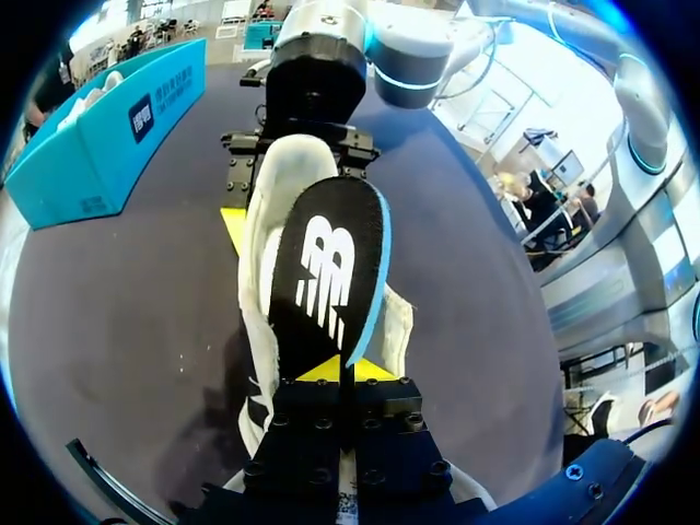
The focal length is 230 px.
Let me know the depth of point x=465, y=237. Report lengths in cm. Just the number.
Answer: 30.6
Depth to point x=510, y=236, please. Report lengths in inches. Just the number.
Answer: 14.2
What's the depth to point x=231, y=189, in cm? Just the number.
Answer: 15.0
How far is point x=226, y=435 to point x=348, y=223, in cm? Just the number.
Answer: 17.8
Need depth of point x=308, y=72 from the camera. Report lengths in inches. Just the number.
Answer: 4.0
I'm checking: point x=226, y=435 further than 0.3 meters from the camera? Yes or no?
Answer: no
